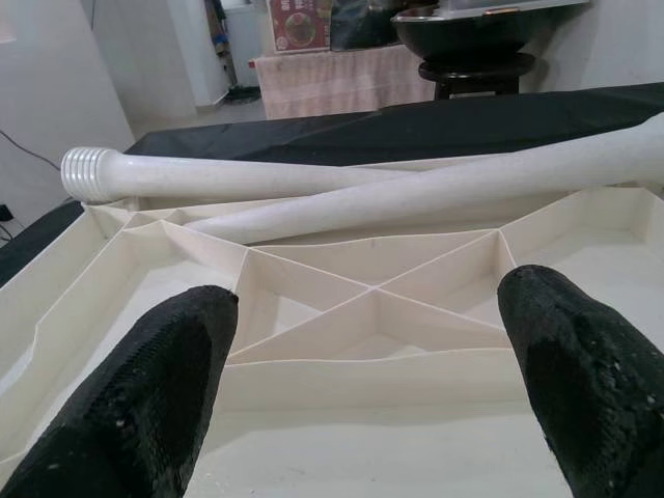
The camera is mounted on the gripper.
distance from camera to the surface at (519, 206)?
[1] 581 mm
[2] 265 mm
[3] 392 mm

[2] 265 mm

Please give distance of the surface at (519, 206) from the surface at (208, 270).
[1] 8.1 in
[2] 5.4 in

[1] 8.1 in

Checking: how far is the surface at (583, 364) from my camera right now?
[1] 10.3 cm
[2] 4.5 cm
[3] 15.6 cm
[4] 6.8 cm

[4] 6.8 cm

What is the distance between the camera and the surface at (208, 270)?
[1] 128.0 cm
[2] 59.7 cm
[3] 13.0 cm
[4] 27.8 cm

[4] 27.8 cm

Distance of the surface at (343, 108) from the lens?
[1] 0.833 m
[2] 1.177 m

[2] 1.177 m

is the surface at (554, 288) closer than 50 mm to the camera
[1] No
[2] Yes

[1] No

